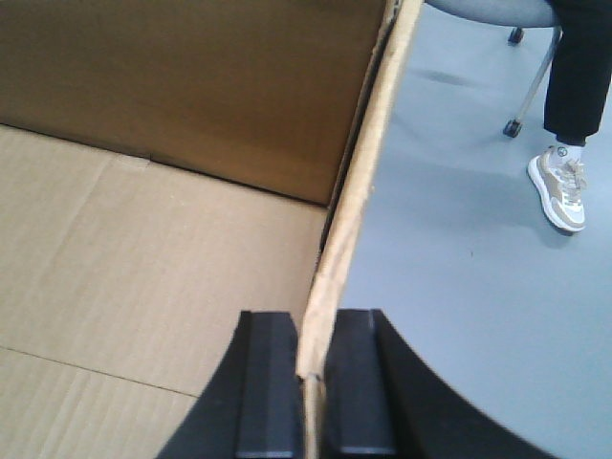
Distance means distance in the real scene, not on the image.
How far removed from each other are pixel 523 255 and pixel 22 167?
0.993 m

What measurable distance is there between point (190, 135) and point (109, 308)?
4.65 inches

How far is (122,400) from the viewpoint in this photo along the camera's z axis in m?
0.262

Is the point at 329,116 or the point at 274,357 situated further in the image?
the point at 329,116

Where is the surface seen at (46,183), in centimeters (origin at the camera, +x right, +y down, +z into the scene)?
(-17.7, -2.0, 32.6)

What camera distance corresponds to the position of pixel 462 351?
1034 mm

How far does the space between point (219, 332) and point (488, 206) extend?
3.029ft

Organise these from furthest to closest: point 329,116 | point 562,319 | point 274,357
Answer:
point 562,319, point 329,116, point 274,357

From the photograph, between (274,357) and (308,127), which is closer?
(274,357)

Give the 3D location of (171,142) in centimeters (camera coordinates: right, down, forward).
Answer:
(-8.9, -4.7, 31.6)

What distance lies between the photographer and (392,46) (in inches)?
5.65

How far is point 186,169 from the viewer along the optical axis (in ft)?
1.117

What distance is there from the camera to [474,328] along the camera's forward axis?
1.056 m

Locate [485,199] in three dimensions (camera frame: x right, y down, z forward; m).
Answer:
(0.410, -0.030, 1.085)

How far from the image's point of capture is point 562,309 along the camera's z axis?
1.045 metres

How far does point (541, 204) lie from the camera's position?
42.44 inches

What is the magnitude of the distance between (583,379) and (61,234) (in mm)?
1083

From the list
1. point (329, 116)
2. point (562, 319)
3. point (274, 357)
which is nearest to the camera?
point (274, 357)

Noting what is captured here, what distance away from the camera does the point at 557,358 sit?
1.024 m

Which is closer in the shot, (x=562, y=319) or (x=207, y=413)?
(x=207, y=413)

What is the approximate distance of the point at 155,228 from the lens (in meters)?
0.316

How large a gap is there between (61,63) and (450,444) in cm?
29.1

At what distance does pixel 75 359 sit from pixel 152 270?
0.065 m
